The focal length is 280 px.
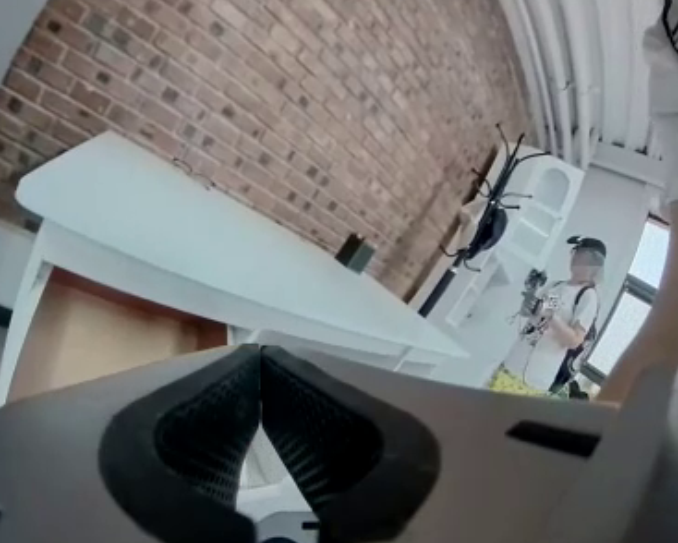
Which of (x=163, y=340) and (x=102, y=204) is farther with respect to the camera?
(x=163, y=340)

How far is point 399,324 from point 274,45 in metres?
0.89

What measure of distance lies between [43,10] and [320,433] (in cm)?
93.0

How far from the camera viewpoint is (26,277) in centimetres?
18.3

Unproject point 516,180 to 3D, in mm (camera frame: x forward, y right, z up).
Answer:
(1434, 987, 444)

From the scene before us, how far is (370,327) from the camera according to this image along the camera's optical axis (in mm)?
554

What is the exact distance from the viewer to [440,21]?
0.99 meters

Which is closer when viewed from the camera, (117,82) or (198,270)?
(198,270)

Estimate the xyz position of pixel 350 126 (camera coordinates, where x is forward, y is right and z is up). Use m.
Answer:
(0.980, 0.063, 0.539)

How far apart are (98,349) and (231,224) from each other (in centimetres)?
36.3

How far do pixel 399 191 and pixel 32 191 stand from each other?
54.26 inches

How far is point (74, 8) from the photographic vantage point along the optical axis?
27.2 centimetres

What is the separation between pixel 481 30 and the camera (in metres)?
1.19

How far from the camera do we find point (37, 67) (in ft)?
0.96

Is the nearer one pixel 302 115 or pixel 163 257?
pixel 163 257

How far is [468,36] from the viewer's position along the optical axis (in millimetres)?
1145

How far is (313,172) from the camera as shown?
986mm

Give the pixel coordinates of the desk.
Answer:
[198,237]
